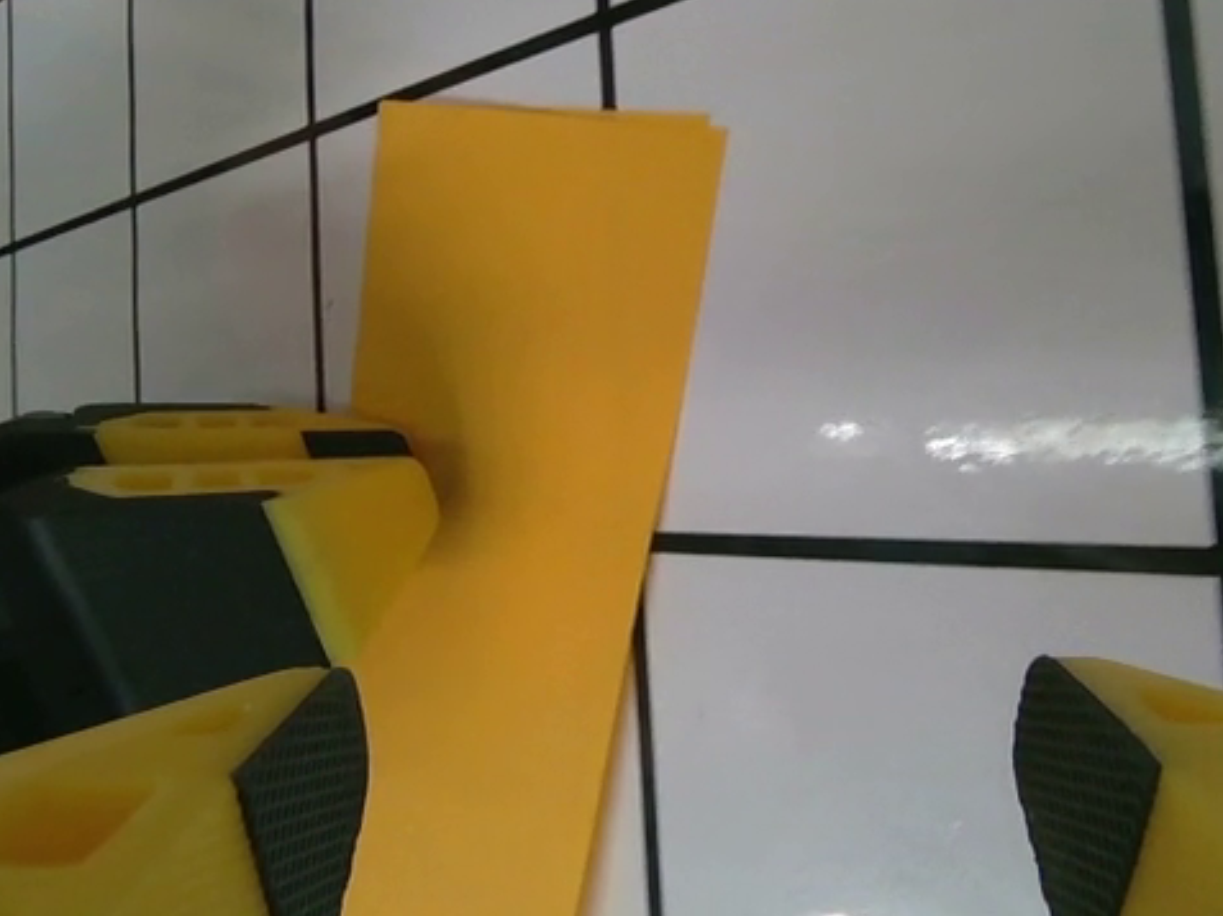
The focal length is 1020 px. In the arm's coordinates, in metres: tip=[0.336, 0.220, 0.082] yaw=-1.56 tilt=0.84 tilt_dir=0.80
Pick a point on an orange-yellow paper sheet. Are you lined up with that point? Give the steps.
Orange-yellow paper sheet: at (534, 239)
Going straight down, the gripper lands at: (988, 605)
Gap right in the picture ≈ -0.090 m
Gap up in the picture ≈ 0.066 m
Picture right, in the arm's axes = (cos(yaw), sin(yaw)) = (cos(-1.56), sin(-1.56)) = (0.011, -1.000)
Picture up, in the arm's axes = (-sin(yaw), cos(yaw)) = (1.000, 0.011)
Move = gap right × picture right + gap up × picture up = -0.090 × (0.011, -1.000) + 0.066 × (1.000, 0.011) = (0.065, 0.091) m
Goal = tip + move = (0.336, 0.220) + (0.065, 0.091) = (0.401, 0.311) m
Length of the move = √(0.065² + 0.091²) = 0.112 m
Lined up (within 0.02 m)? 0.112 ≥ 0.02, so no
